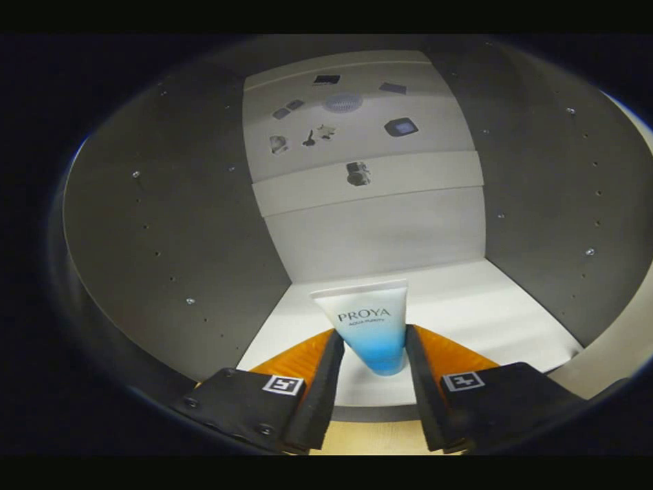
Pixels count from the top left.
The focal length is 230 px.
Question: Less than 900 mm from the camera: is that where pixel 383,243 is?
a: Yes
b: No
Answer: a

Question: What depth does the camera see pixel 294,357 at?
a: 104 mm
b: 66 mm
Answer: a

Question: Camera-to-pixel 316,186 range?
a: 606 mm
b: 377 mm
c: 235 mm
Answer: b

